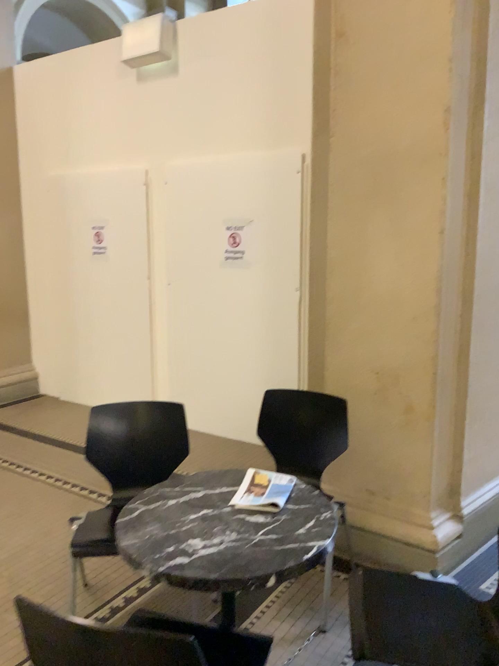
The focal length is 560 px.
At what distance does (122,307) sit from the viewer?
4.76 metres

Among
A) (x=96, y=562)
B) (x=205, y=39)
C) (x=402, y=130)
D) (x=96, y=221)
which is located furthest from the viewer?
(x=96, y=221)

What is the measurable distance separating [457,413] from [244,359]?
1833 millimetres

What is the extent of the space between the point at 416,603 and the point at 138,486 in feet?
4.00

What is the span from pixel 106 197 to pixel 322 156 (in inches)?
104

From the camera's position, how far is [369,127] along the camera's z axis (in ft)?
8.05

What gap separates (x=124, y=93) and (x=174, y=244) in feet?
4.29

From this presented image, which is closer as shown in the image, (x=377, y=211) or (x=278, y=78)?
(x=377, y=211)

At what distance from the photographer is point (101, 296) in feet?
16.1

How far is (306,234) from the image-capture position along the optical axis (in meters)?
3.39

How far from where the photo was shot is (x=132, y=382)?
4.81 m

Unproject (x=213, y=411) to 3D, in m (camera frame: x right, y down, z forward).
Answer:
(-0.29, 0.63, 4.36)

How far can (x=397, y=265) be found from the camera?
2.47 m

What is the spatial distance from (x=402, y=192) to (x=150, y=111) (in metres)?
2.66

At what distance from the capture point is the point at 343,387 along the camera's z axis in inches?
107

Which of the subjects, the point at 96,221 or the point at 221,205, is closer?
the point at 221,205

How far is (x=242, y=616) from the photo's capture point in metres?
2.23

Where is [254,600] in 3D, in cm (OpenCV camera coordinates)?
(2, 111, 229)

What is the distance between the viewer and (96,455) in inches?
94.1

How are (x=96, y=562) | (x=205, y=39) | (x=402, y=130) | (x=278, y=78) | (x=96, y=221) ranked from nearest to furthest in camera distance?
(x=402, y=130) < (x=96, y=562) < (x=278, y=78) < (x=205, y=39) < (x=96, y=221)

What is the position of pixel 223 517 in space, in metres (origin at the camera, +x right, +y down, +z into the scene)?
(-0.08, 0.55, 1.63)

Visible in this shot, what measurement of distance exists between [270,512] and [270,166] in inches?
108

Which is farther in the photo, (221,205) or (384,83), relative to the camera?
(221,205)
